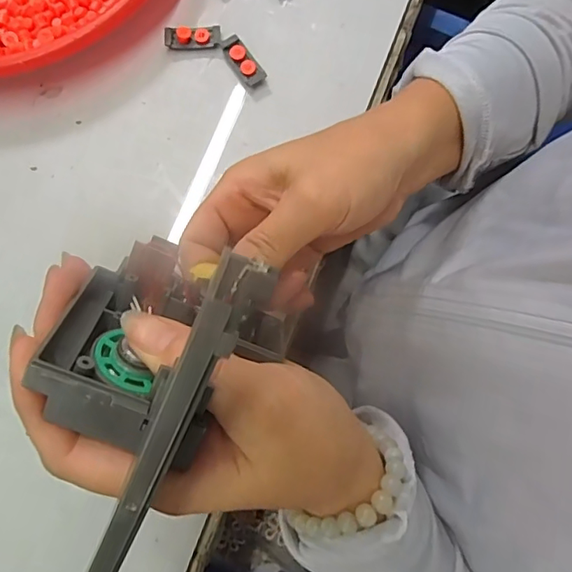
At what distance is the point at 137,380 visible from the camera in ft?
0.524

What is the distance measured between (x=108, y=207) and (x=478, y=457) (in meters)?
0.222

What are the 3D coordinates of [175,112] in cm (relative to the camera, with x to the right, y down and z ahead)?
(-6.9, -10.8, 29.7)

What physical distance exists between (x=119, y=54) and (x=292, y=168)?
0.173 m

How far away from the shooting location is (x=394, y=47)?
32.1 centimetres

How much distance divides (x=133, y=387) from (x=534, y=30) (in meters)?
0.261

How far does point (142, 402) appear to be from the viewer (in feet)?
0.502

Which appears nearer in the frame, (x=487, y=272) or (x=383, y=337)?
(x=487, y=272)

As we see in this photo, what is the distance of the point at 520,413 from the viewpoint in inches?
8.15

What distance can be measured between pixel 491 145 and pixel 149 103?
7.67 inches

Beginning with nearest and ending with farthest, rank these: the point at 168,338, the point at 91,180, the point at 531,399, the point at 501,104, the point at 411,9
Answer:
the point at 168,338, the point at 531,399, the point at 501,104, the point at 91,180, the point at 411,9

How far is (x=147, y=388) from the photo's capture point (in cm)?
15.9

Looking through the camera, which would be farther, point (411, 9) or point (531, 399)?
point (411, 9)

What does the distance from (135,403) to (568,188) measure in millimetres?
194

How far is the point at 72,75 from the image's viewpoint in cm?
29.2

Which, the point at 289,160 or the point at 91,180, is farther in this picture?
the point at 91,180

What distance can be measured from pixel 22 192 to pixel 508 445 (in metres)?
0.274

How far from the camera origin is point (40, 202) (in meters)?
0.282

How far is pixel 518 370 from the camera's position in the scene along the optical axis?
208mm

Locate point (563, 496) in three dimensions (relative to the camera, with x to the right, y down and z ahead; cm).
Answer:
(8.9, 6.6, 18.8)

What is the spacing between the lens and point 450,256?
0.252 metres

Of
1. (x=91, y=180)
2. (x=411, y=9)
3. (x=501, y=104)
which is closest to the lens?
(x=501, y=104)

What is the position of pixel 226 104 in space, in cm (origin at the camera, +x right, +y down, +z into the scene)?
(-3.7, -11.3, 29.8)
